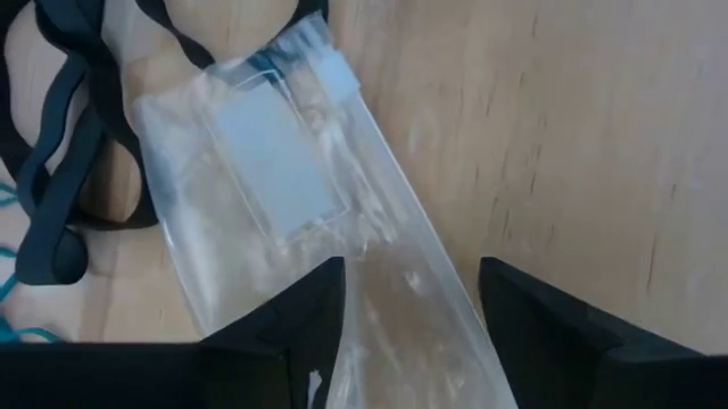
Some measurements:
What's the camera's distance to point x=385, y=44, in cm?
12 cm or so.
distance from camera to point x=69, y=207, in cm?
Approximately 14 cm.
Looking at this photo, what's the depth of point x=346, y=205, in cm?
12 cm, roughly.
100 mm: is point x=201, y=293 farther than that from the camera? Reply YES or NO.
YES.
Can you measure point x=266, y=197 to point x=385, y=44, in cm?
Somewhere around 7 cm.
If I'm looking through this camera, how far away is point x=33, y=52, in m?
Looks like 0.17 m.
